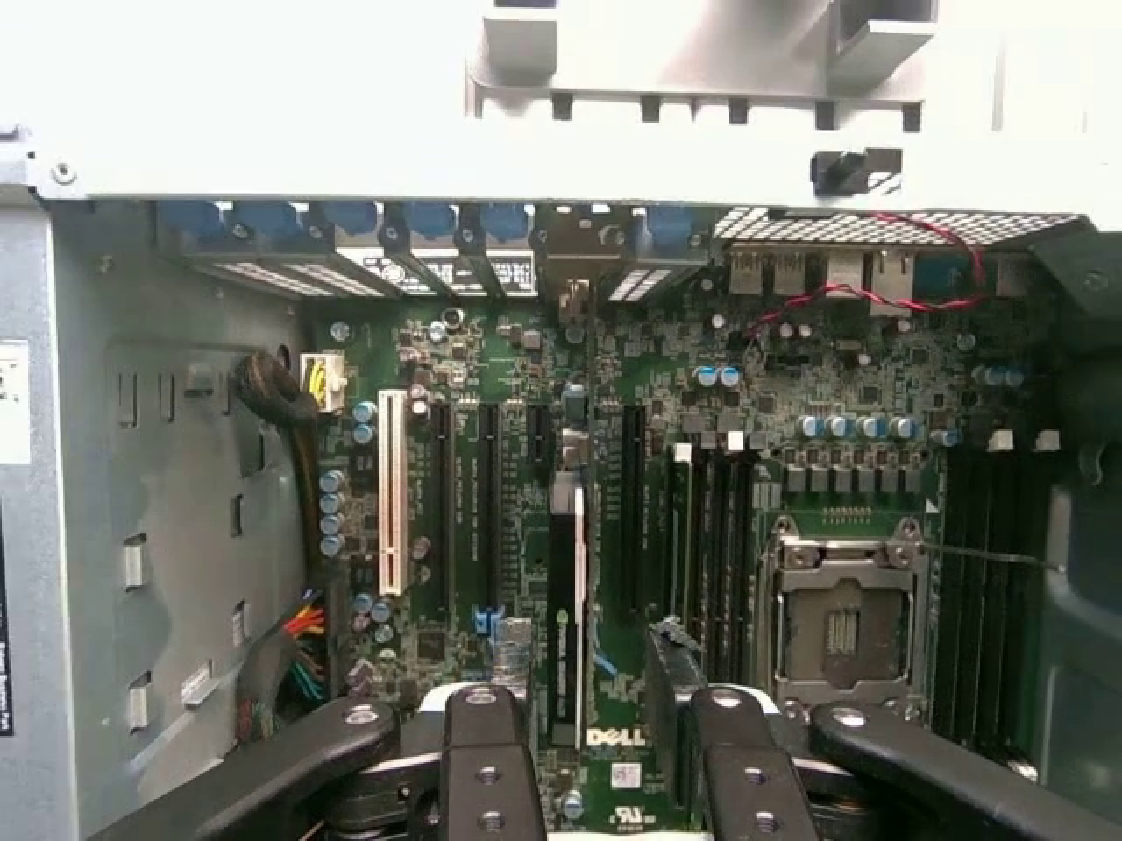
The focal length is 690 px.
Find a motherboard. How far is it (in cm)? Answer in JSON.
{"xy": [574, 468], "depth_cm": 23.7}
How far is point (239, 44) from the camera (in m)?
0.298
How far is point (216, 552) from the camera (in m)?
0.225
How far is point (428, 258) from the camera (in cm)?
20.3
